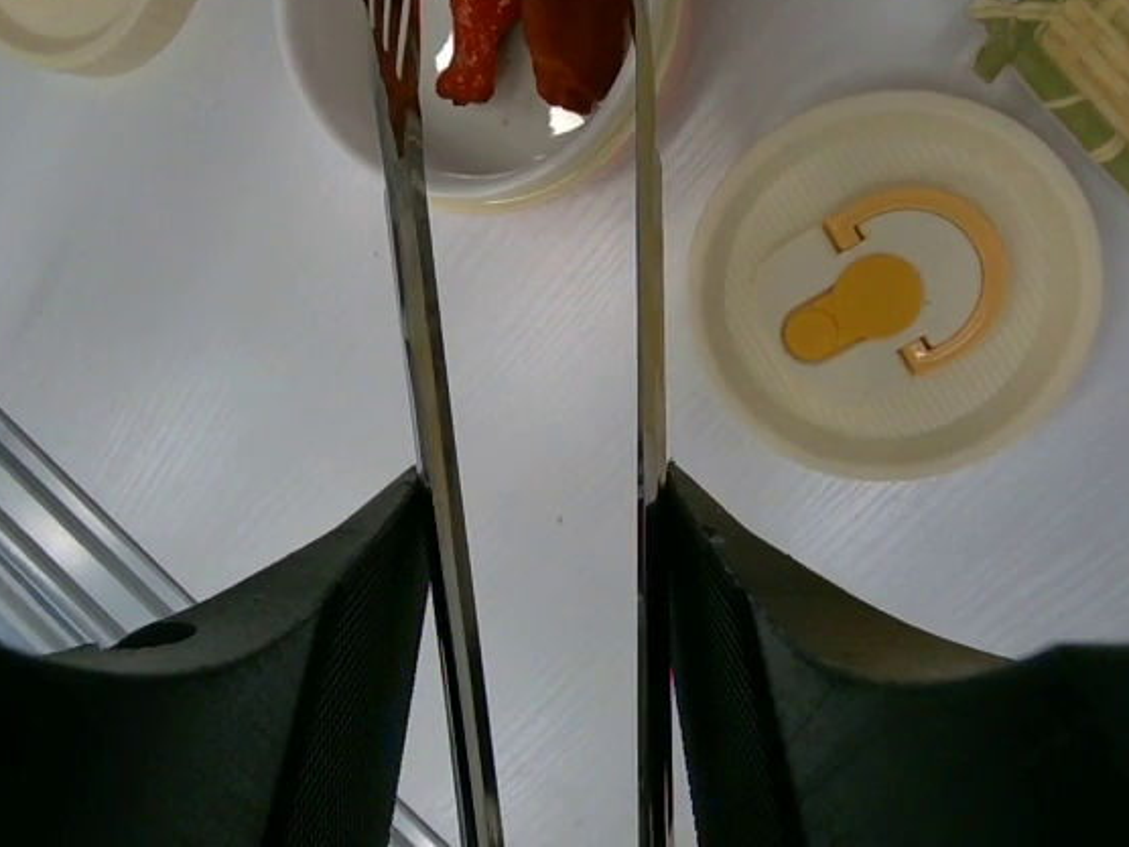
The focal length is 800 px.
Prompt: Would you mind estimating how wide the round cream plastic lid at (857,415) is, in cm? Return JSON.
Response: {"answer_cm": 11.2}

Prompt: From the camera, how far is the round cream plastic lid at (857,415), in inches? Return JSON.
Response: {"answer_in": 9.6}

